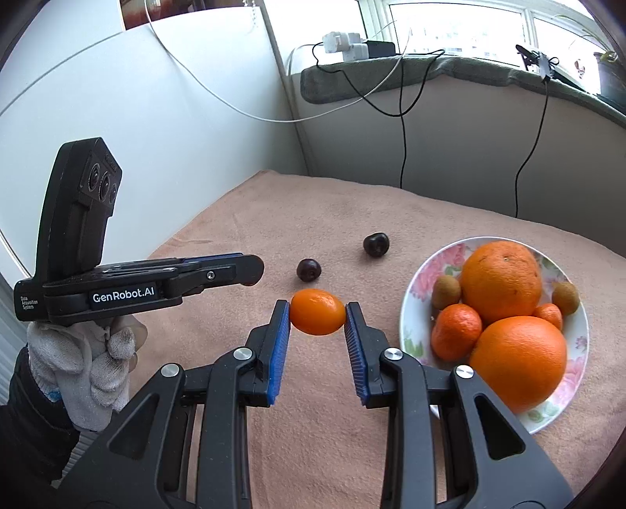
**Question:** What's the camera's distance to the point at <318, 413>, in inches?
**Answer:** 5.8 in

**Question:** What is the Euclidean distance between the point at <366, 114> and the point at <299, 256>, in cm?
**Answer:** 32.3 cm

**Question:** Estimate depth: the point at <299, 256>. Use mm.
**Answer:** 281 mm

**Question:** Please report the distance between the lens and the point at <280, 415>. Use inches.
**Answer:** 5.9 in

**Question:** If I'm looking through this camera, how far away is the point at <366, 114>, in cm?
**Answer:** 41.4 cm

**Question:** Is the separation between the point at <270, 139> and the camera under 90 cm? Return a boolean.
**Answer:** true

